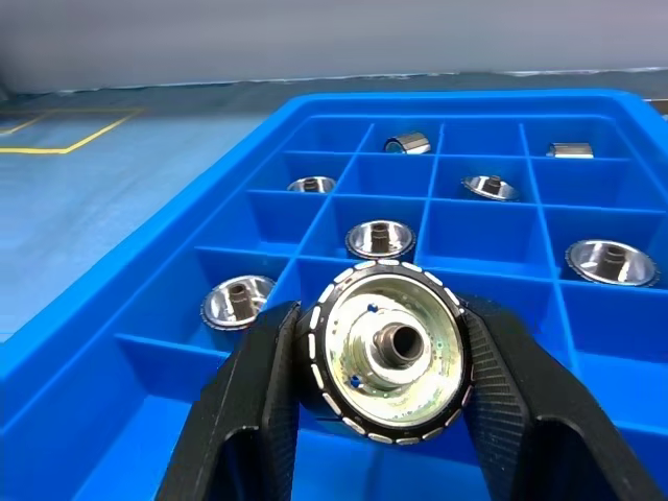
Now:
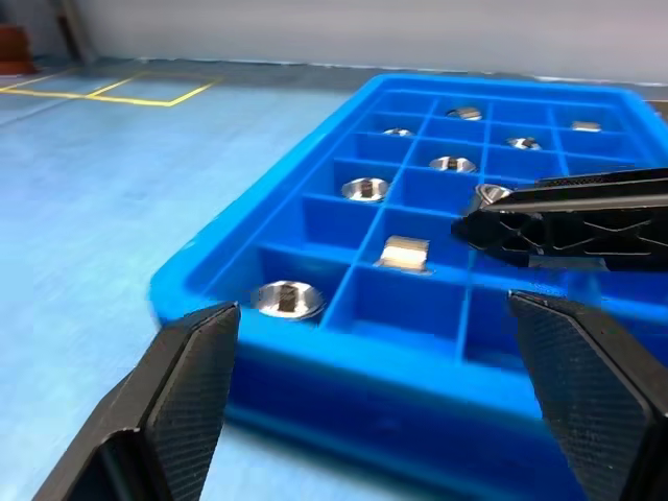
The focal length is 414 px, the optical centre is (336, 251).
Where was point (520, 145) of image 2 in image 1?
[481, 190]
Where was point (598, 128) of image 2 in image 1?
[589, 153]
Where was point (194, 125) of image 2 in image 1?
[84, 179]
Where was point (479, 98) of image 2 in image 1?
[428, 119]
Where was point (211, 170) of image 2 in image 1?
[79, 251]
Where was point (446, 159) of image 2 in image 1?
[370, 226]
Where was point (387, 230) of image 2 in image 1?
hidden
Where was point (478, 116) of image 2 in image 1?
[425, 145]
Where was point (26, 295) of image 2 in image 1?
out of view
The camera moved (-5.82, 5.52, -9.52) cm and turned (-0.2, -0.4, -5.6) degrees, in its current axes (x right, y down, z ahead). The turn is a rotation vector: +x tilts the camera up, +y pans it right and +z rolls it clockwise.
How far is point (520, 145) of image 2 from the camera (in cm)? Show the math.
In image 1: (481, 190)
Lens distortion: small
Without the rotation = (481, 190) rotated by (0.2, 0.4, 5.6) degrees = (490, 203)
Disparity in y = 203 − 145 = 58 px
Pixels from centre = 203 − 251 = -48 px
Depth = (focal length × move down − pixels from centre × move ahead) / disparity = (414 × 5.52 − (-48) × (-9.52)) / 58 = (2285.28 − 456.96) / 58 = 1828.32 / 58 = 31.5 cm
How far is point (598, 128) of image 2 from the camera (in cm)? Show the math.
In image 1: (589, 153)
Lens distortion: small
Without the rotation = (589, 153) rotated by (0.2, 0.4, 5.6) degrees = (602, 176)
Disparity in y = 176 − 128 = 48 px
Pixels from centre = 176 − 251 = -75 px
Depth = (focal length × move down − pixels from centre × move ahead) / disparity = (414 × 5.52 − (-75) × (-9.52)) / 48 = (2285.28 − 714) / 48 = 1571.28 / 48 = 32.7 cm
